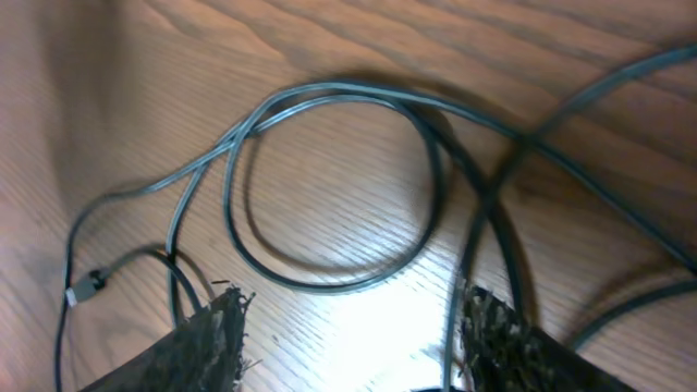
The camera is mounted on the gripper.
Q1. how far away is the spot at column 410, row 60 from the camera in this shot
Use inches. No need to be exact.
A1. approximately 6 in

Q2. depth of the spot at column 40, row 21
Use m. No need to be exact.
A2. approximately 0.29 m

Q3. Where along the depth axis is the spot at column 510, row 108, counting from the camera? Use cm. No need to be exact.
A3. approximately 14 cm

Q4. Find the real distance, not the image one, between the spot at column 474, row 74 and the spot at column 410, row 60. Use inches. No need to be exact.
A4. approximately 1 in

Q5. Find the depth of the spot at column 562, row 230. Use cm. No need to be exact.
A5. approximately 13 cm

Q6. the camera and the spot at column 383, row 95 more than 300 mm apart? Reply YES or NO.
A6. NO

